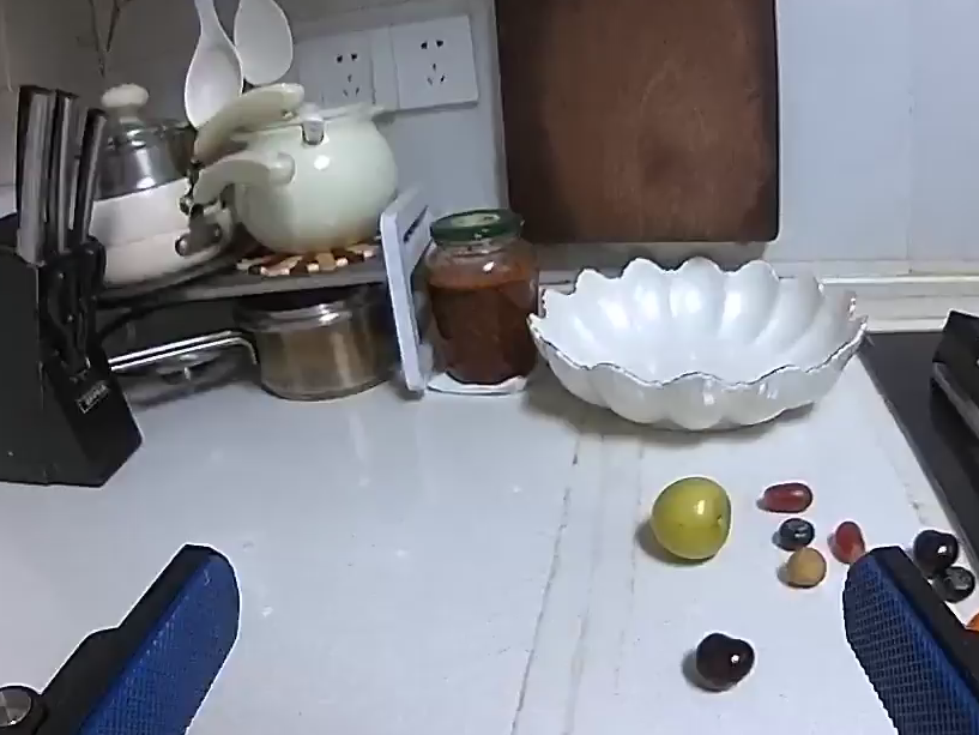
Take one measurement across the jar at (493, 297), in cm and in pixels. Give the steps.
Physical size ≈ 9.4 cm
Edge pixels: (429, 297), (537, 297)
Size in the image = 537 - 429 = 108 px
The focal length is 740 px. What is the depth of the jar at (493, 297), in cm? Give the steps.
Depth = focal length * physical size / size in the image = 740 * 9.4 / 108 = 64.4 cm
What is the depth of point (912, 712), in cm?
8.3
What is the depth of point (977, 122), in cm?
64.7
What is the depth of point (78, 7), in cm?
66.2
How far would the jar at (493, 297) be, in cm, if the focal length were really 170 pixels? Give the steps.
Depth = focal length * physical size / size in the image = 170 * 9.4 / 108 = 14.8 cm
